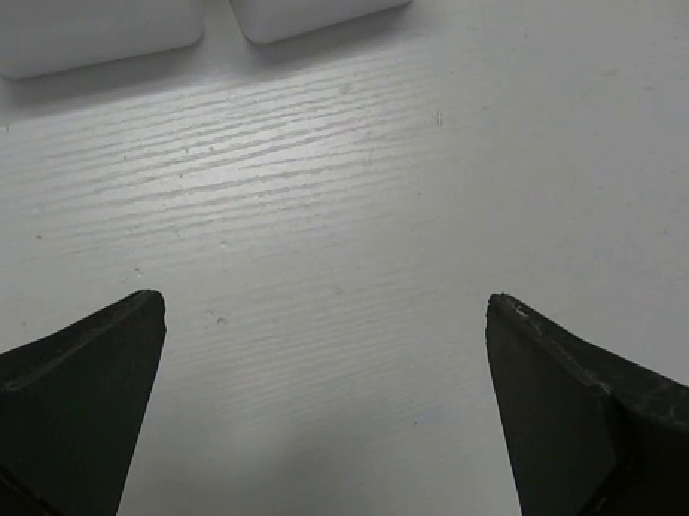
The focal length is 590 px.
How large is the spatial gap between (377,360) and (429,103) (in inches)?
5.04

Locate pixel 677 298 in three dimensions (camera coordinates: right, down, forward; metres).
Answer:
(0.177, 0.021, 0.309)

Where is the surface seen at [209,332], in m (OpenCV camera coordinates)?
(-0.060, 0.033, 0.259)

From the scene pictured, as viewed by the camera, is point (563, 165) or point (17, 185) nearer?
point (17, 185)

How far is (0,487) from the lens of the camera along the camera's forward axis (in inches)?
3.24

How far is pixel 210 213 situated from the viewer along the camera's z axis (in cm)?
26.3

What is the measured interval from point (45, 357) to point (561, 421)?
0.287 feet

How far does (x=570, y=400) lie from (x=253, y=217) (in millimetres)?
193

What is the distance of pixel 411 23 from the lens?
0.29 m

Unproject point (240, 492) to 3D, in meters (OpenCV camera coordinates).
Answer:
(-0.045, 0.103, 0.257)

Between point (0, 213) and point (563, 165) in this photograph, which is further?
point (563, 165)

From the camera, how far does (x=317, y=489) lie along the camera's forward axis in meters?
0.26

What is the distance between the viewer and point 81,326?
116mm

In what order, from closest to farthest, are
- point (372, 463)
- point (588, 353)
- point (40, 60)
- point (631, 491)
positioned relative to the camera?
point (631, 491) → point (588, 353) → point (40, 60) → point (372, 463)

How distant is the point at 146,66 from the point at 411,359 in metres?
0.18

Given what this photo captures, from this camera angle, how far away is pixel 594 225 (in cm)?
30.1

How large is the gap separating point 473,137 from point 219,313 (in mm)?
150

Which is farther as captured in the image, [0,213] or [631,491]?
[0,213]

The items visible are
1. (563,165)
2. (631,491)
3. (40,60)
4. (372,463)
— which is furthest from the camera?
(563,165)

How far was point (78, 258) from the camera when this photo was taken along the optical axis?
9.84 inches

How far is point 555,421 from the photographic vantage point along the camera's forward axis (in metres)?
0.10

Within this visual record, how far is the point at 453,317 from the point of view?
11.12 inches

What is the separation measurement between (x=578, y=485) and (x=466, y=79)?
0.782 ft
